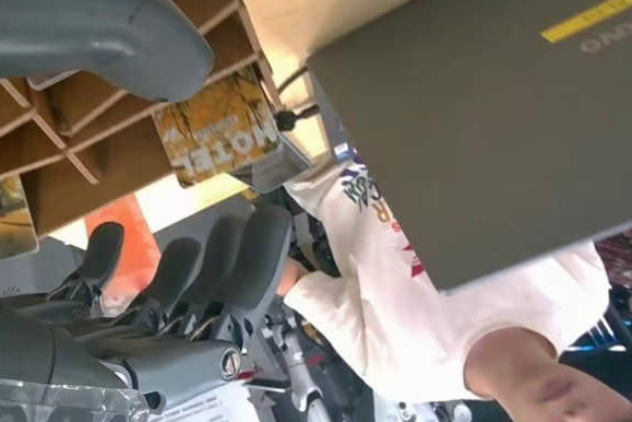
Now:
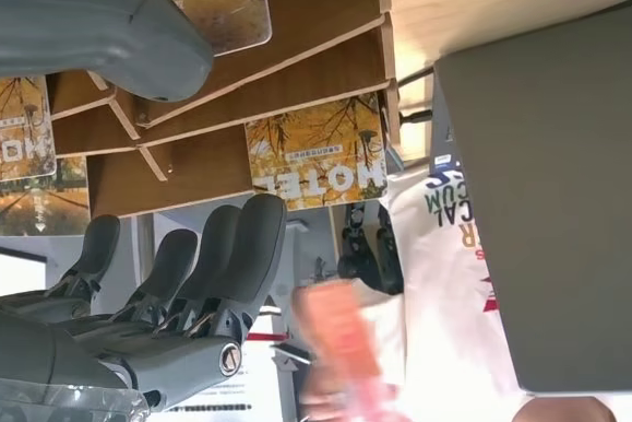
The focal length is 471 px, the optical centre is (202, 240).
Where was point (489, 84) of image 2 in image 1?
[352, 67]
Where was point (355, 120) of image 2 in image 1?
[241, 93]
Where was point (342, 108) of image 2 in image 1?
[228, 86]
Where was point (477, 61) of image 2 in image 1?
[338, 52]
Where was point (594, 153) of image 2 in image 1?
[443, 99]
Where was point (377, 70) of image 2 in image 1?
[244, 47]
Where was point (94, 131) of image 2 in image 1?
[23, 150]
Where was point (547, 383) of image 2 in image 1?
[456, 280]
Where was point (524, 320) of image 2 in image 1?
[427, 238]
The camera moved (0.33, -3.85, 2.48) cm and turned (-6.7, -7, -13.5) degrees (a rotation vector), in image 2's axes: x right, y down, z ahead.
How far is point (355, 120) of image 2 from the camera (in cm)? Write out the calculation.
Match in image 1: (241, 93)
Lens distortion: small
Without the rotation = (241, 93) rotated by (6.7, 7, 13.5) degrees = (345, 48)
Parallax in y = 48 − 120 = -72 px
Pixels from centre = 48 − 240 = -192 px
Depth = (focal length × move down − pixels from centre × move ahead) / parallax = (471 × (-3.85) − (-192) × 2.48) / (-72) = (-1813.35 − (-476.16)) / (-72) = -1337.19 / (-72) = 18.6 cm
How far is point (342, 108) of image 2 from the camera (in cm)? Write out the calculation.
Match in image 1: (228, 86)
Lens distortion: small
Without the rotation = (228, 86) rotated by (6.7, 7, 13.5) degrees = (333, 37)
Parallax in y = 37 − 108 = -71 px
Pixels from centre = 37 − 240 = -203 px
Depth = (focal length × move down − pixels from centre × move ahead) / parallax = (471 × (-3.85) − (-203) × 2.48) / (-71) = (-1813.35 − (-503.44)) / (-71) = -1309.91 / (-71) = 18.4 cm
